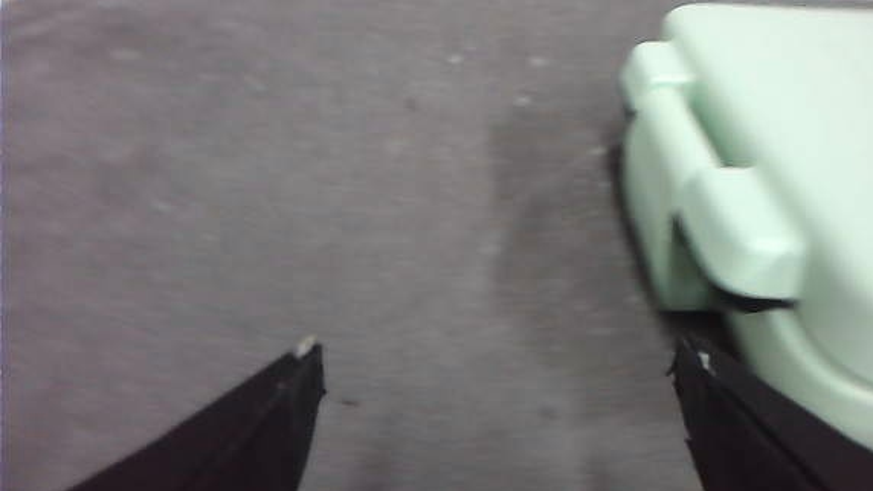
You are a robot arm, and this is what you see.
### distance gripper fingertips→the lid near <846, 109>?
About 0.222 m straight-line.

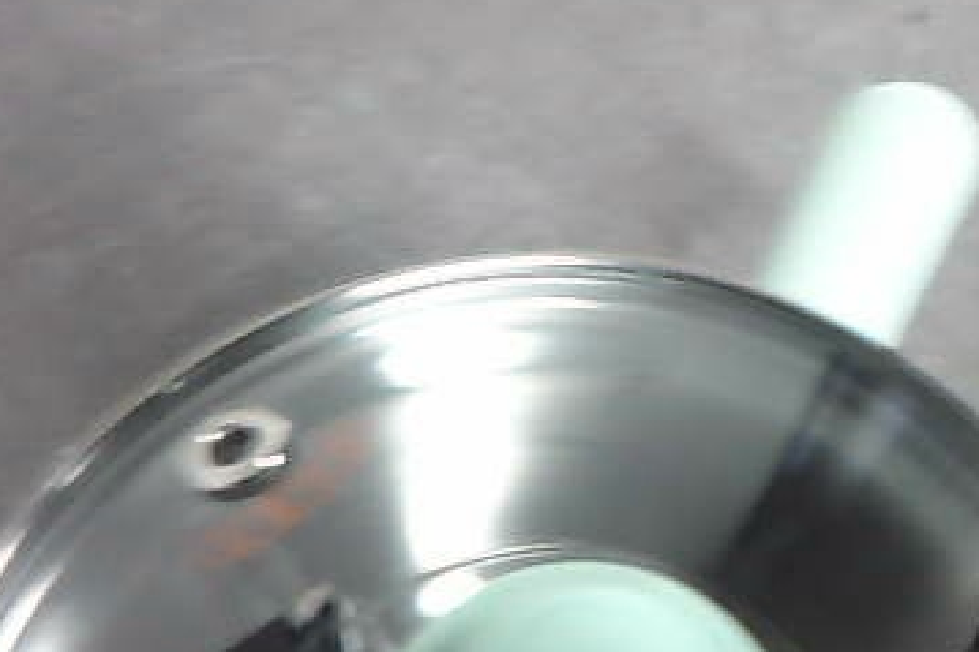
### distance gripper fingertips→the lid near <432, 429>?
About 0.065 m straight-line.

